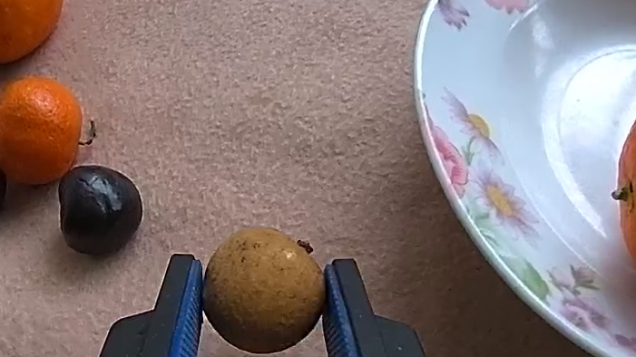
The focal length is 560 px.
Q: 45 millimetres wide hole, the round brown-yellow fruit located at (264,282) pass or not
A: yes
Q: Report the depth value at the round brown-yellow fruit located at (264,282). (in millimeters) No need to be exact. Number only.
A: 108
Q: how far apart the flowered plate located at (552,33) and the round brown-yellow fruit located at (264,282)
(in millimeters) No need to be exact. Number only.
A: 132
